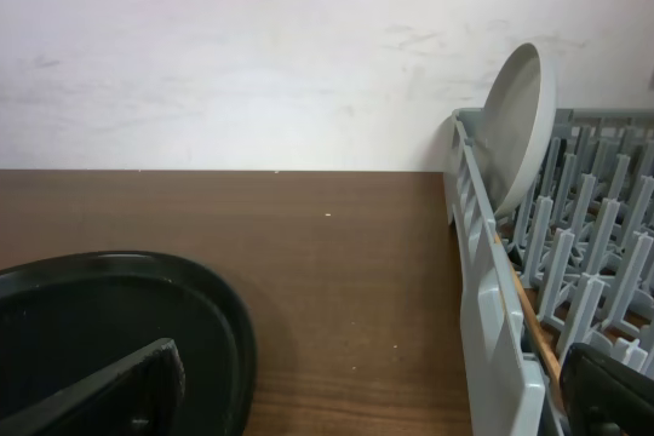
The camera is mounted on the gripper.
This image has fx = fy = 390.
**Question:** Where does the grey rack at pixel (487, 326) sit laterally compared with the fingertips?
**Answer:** Roughly 7.6 cm to the right for the grey rack at pixel (487, 326).

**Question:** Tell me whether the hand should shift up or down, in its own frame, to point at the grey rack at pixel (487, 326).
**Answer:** To aim directly at the grey rack at pixel (487, 326), the end effector must shift, in its own frame, down.

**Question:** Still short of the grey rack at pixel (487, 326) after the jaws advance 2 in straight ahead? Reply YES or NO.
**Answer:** YES

